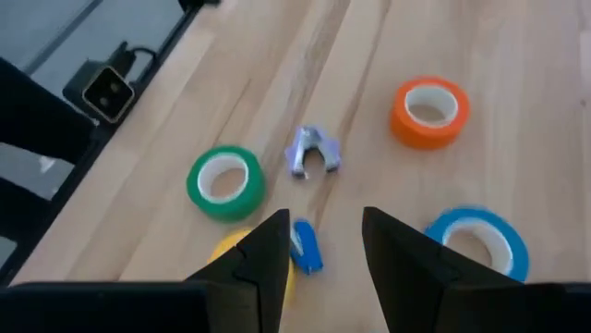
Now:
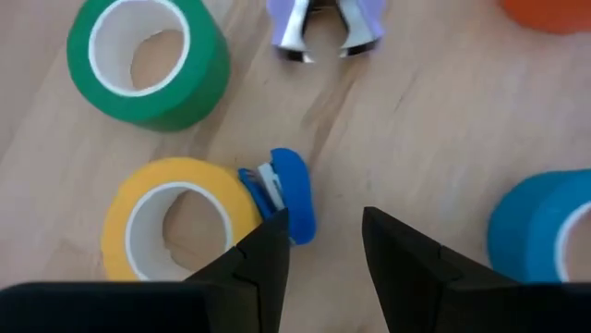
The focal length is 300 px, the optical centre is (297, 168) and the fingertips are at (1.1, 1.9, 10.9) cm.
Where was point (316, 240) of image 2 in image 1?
[324, 273]
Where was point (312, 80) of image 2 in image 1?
[310, 187]
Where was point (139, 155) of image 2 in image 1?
[217, 236]
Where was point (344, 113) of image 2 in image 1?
[330, 202]
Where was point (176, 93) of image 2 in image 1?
[241, 199]
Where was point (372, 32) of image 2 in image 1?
[336, 161]
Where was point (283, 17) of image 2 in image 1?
[292, 156]
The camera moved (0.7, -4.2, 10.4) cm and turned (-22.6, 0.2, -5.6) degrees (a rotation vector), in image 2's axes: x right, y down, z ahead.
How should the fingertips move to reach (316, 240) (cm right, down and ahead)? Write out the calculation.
Match in image 1: (324, 273)
Lens distortion: small
Without the rotation = (324, 273) rotated by (22.6, -0.2, 5.6) degrees = (317, 153)
Disparity in y = 153 − 240 = -87 px
Pixels from centre = 153 − 168 = -15 px
Depth = (focal length × move down − pixels from centre × move ahead) ÷ disparity = (300 × (-4.2) − (-15) × 10.4) ÷ (-87) = (-1260 − (-156)) ÷ (-87) = -1104 ÷ (-87) = 12.7 cm
Right of the camera = (x − centre x) × depth ÷ focal length = (316 − 297) × 12.7 ÷ 300 = 0.8 cm
Down from the camera = (y − centre y) × depth ÷ focal length = (240 − 168) × 12.7 ÷ 300 = 3.0 cm
Offset = (right, down, depth) − fingertips = (0.8, 3.0, 12.7) − (1.1, 1.9, 10.9) = (-0.3, 1.1, 1.8) cm
Is that point where the fingertips would close? maybe
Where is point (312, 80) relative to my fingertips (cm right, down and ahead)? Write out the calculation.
Match in image 1: (310, 187)
Lens distortion: small
Without the rotation = (310, 187) rotated by (22.6, -0.2, 5.6) degrees = (314, 66)
Disparity in y = 66 − 80 = -14 px
Pixels from centre = 66 − 168 = -102 px
Depth = (focal length × move down − pixels from centre × move ahead) ÷ disparity = (300 × (-4.2) − (-102) × 10.4) ÷ (-14) = (-1260 − (-1060.8)) ÷ (-14) = -199.2 ÷ (-14) = 14.2 cm
Right of the camera = (x − centre x) × depth ÷ focal length = (312 − 297) × 14.2 ÷ 300 = 0.7 cm
Down from the camera = (y − centre y) × depth ÷ focal length = (80 − 168) × 14.2 ÷ 300 = -4.2 cm
Offset = (right, down, depth) − fingertips = (0.7, -4.2, 14.2) − (1.1, 1.9, 10.9) = (-0.4, -6.1, 3.3) cm
Is that point where the fingertips would close? no
